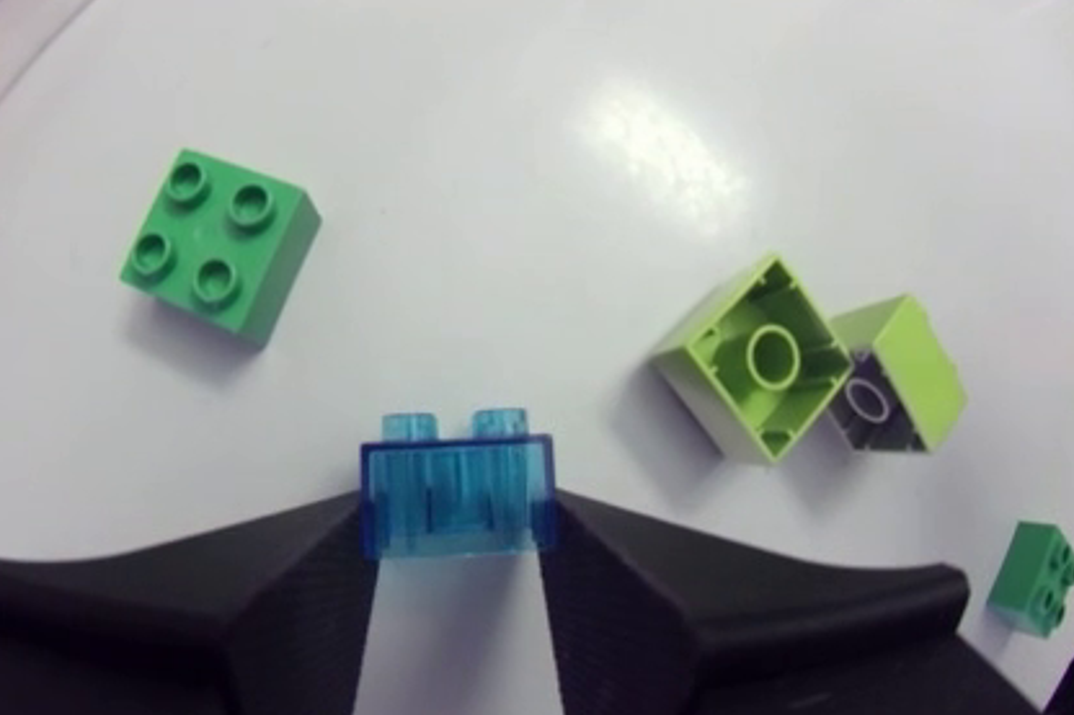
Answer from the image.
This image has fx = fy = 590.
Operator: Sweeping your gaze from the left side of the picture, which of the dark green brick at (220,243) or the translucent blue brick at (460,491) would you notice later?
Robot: the translucent blue brick
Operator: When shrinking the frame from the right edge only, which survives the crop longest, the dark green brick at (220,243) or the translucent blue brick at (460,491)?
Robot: the dark green brick
